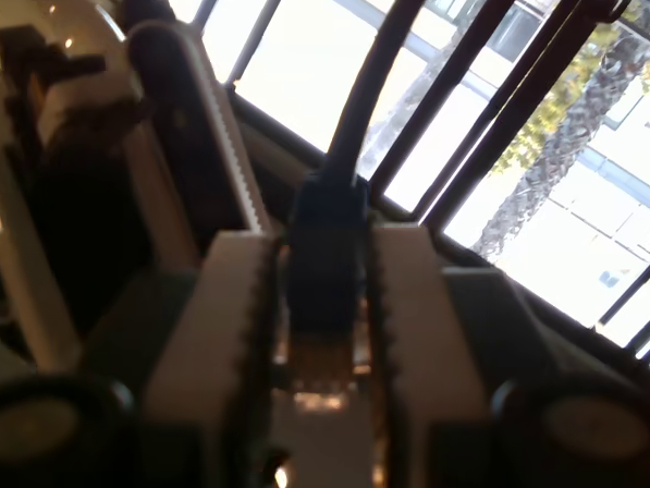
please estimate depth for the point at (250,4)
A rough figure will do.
It's about 302 cm away.
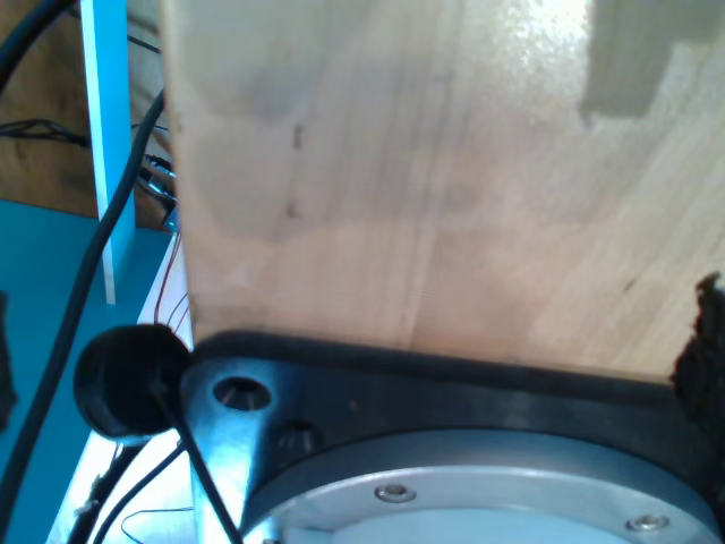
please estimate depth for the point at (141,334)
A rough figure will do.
It's about 15 cm away.
